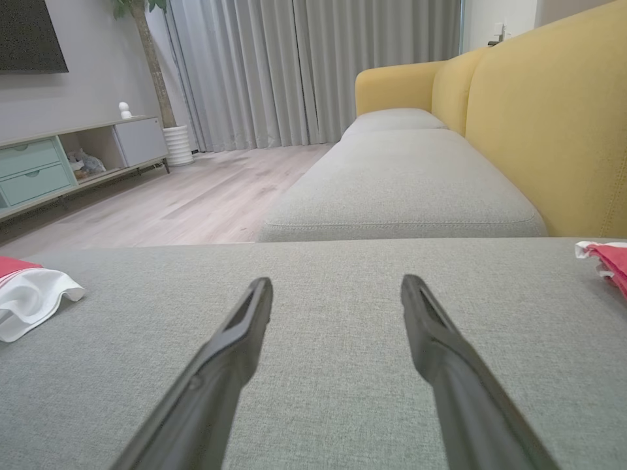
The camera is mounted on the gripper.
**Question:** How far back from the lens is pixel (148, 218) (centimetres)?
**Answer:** approximately 189.5 centimetres

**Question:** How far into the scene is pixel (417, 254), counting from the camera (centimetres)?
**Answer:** approximately 36.7 centimetres

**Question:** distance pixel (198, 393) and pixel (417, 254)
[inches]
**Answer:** approximately 13.2 inches

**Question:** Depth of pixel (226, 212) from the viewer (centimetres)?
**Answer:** approximately 182.0 centimetres

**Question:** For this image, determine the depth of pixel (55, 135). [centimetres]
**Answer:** approximately 201.4 centimetres

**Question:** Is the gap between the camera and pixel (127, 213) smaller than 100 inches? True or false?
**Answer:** true

